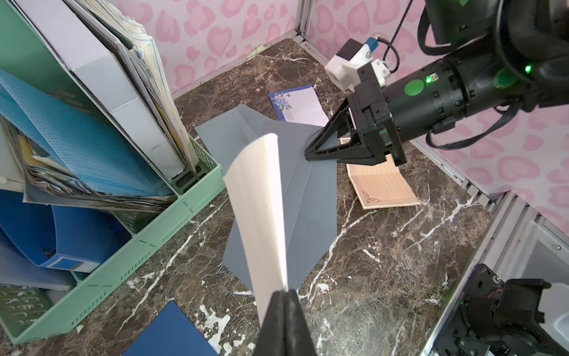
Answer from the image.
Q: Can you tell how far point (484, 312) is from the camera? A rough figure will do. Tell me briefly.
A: 38 cm.
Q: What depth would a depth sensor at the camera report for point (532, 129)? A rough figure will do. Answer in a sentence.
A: Its depth is about 46 cm.
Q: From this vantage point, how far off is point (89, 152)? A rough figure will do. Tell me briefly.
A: Looks like 25 cm.
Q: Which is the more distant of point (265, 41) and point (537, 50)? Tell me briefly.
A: Point (265, 41), by depth.
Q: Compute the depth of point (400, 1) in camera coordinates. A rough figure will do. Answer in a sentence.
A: Its depth is about 50 cm.
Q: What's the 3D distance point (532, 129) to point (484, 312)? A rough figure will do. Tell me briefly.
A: Looks like 36 cm.
